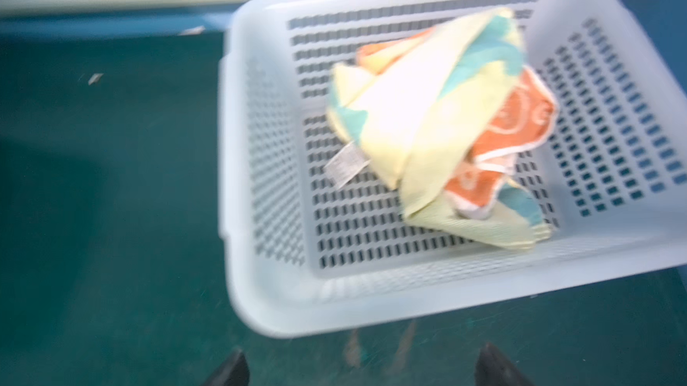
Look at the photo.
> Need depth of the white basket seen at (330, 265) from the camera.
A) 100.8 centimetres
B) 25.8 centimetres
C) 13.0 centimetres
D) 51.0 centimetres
B) 25.8 centimetres
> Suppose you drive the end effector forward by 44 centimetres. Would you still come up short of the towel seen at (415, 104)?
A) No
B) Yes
A) No
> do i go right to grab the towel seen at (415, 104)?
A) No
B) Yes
B) Yes
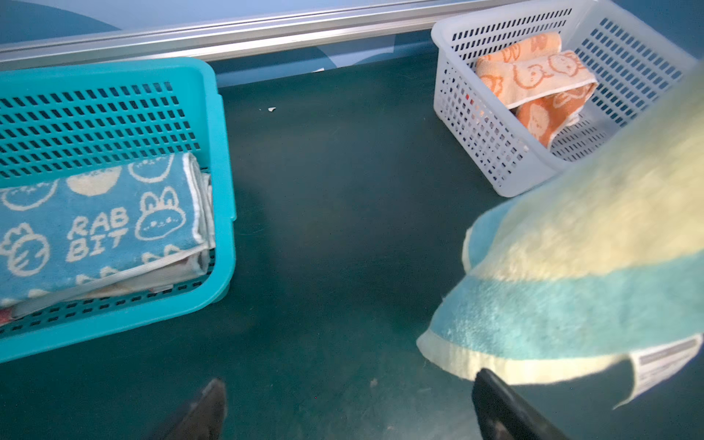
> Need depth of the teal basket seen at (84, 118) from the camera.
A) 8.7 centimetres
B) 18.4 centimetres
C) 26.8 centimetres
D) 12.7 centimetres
C) 26.8 centimetres
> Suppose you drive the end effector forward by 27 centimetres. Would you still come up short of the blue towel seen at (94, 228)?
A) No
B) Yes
A) No
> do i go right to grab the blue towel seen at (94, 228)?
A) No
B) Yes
A) No
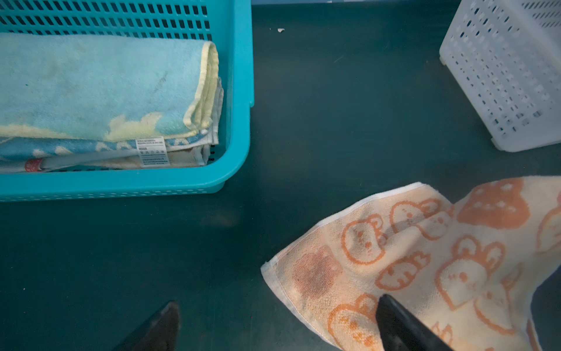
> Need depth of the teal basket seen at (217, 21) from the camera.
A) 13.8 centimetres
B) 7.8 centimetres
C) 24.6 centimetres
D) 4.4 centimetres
C) 24.6 centimetres
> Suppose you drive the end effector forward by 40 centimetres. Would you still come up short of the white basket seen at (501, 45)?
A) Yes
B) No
B) No
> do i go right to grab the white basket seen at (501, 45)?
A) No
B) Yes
B) Yes
